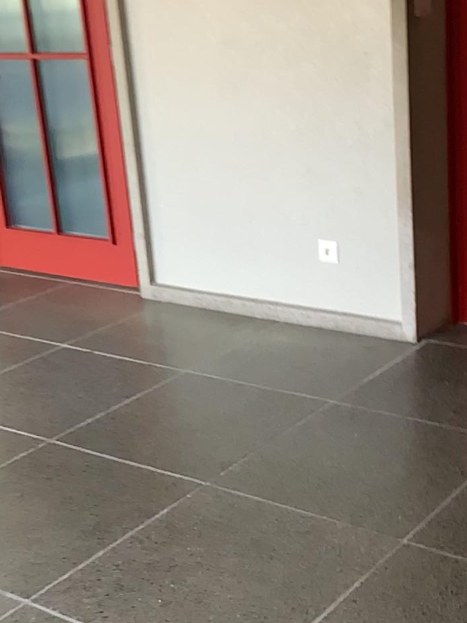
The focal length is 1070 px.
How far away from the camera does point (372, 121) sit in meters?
4.04

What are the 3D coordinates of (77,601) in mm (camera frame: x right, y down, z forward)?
(-380, 708, 2641)

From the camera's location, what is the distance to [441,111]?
4053mm

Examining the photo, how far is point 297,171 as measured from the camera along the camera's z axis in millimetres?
4335

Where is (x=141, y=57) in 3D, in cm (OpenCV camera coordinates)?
(-39, -110, 467)

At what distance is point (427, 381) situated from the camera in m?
3.76

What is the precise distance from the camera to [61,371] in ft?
13.7

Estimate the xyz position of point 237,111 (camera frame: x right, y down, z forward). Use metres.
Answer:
(0.02, -0.83, 4.44)

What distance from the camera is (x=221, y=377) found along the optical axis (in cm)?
398

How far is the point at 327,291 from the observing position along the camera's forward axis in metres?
4.41

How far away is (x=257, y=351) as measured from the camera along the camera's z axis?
13.8 ft

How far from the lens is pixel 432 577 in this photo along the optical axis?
259 centimetres
